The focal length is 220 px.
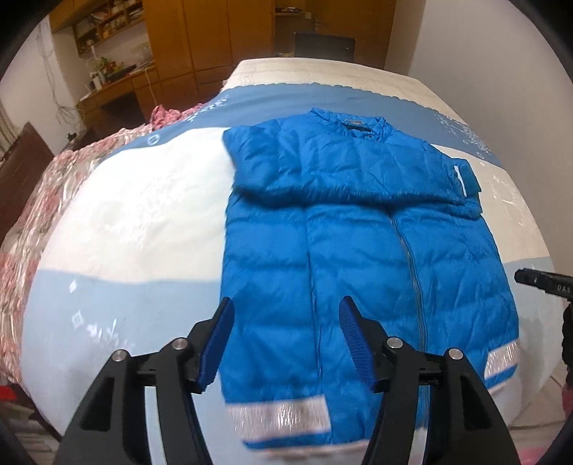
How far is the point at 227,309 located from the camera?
0.105 m

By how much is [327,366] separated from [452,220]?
0.292 metres

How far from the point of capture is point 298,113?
1.445 feet

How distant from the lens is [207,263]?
10.33 inches

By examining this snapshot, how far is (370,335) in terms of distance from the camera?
0.263 ft

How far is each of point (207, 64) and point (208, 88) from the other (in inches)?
10.01

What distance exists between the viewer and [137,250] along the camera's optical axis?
27.3cm

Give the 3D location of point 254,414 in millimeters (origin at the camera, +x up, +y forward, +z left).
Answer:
(-162, 158, 28)

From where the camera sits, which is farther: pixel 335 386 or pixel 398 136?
pixel 398 136

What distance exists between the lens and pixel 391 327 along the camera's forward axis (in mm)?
201

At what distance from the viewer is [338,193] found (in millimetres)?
274

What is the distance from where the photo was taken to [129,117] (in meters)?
1.631

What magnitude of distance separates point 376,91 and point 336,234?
25.67 inches

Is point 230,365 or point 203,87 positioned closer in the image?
point 230,365

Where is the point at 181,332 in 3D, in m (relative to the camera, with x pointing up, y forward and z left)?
(-0.105, 0.219, 0.118)

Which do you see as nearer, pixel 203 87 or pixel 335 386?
pixel 335 386

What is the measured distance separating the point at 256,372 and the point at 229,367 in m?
0.026

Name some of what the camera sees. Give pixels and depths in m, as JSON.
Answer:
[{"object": "blue jacket", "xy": [358, 250], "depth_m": 0.244}]
